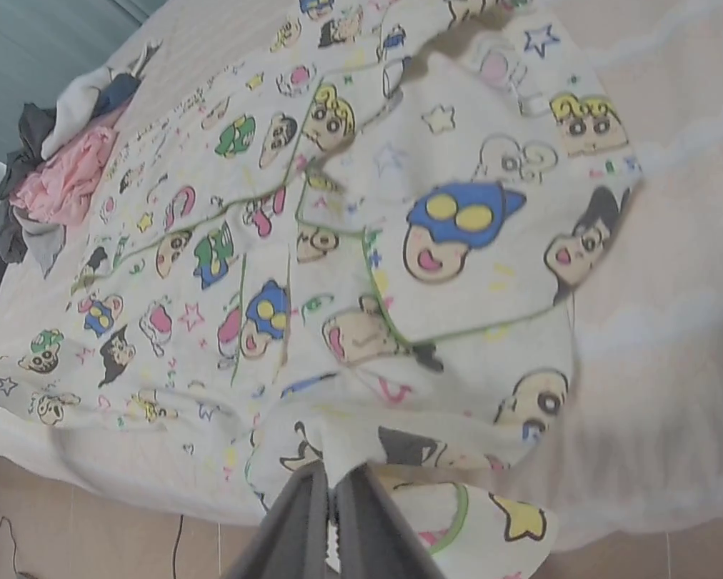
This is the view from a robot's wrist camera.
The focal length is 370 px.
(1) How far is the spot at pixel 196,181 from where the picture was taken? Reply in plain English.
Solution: The camera is 327 mm from the spot at pixel 196,181.
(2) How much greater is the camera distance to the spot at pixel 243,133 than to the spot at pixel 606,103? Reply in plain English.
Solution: My estimate is 154 mm.
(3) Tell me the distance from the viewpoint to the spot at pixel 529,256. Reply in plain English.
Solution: About 156 mm from the camera.
